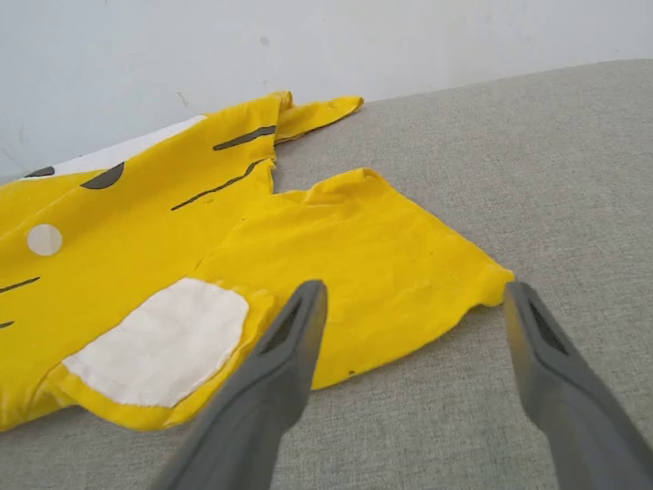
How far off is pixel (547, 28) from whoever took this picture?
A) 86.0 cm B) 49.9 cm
B

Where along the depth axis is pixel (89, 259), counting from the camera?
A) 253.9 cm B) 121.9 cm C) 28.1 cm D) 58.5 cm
C

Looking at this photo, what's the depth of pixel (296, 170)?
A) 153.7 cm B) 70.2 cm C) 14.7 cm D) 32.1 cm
D

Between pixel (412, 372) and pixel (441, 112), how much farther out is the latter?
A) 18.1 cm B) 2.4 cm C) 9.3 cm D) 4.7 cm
A

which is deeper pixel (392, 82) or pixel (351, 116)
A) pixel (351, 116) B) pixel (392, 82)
B

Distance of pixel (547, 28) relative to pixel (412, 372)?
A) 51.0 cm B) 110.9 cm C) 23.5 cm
A

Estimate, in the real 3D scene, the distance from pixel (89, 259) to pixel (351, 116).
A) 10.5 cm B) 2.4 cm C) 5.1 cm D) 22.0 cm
D

